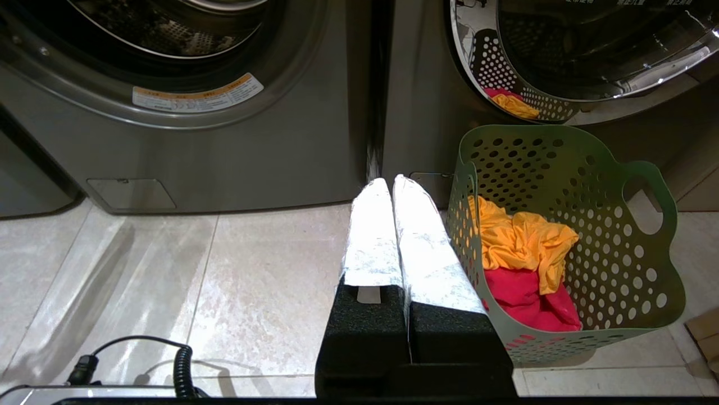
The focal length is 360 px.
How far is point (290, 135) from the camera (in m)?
0.736
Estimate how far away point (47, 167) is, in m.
0.823
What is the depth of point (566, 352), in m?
0.591
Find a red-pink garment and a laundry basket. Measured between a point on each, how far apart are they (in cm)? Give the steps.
Red-pink garment: at (545, 313), depth ≈ 69.6 cm
Laundry basket: at (542, 169), depth ≈ 74.9 cm
Offset in the image plane ≈ 28.3 cm
Depth offset = 74.9 - 69.6 = 5.3 cm
Straight-line distance = √(offset in the image plane² + depth offset²) = √(28.3² + 5.3²) = 28.8 cm
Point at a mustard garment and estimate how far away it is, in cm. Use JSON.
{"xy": [528, 242], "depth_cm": 69.2}
